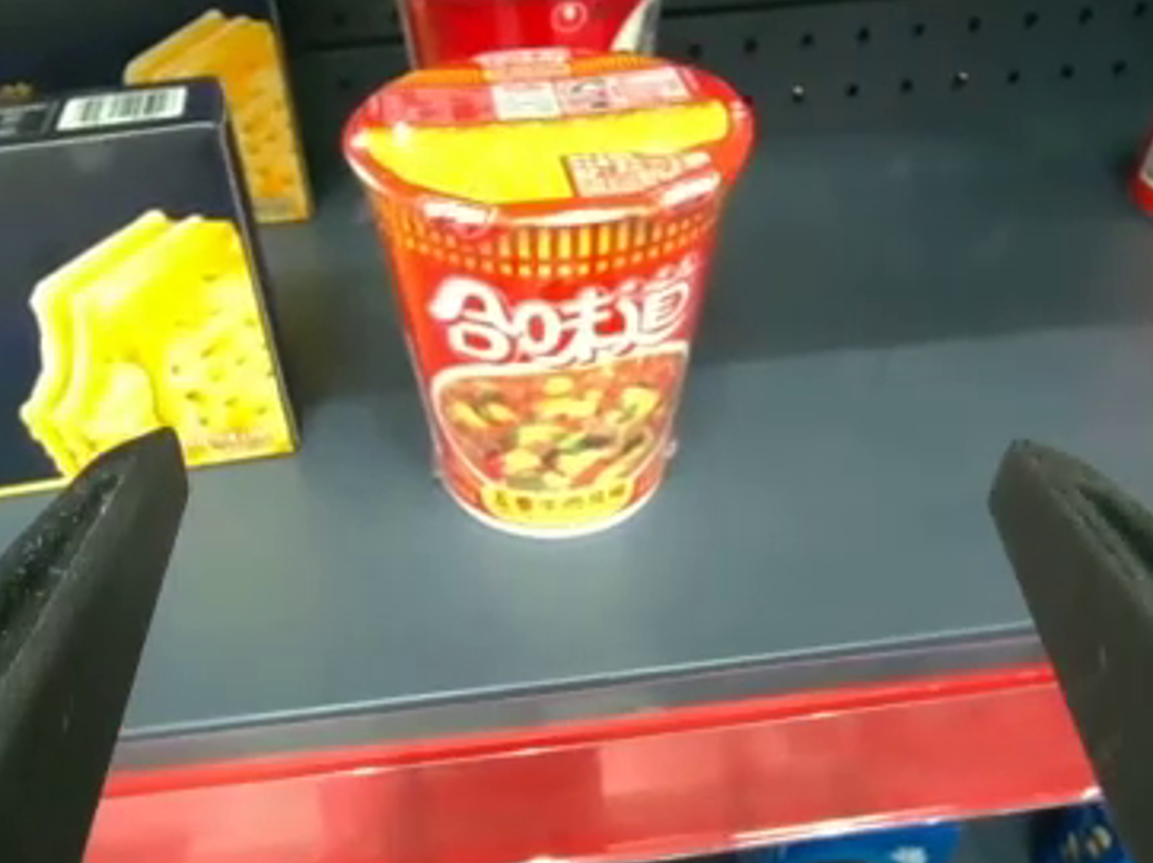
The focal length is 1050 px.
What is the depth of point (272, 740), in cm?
25.2
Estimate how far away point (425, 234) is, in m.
0.22
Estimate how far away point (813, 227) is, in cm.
41.6
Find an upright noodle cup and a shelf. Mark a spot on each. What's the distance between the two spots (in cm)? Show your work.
Upright noodle cup: pixel (555, 294), depth ≈ 22.9 cm
Shelf: pixel (858, 593), depth ≈ 27.9 cm
Difference across the image ≈ 10.8 cm
Depth difference = 27.9 − 22.9 = 5.0 cm
Straight-line distance = √(difference across the image² + depth difference²) = √(10.8² + 5.0²) = 11.9 cm
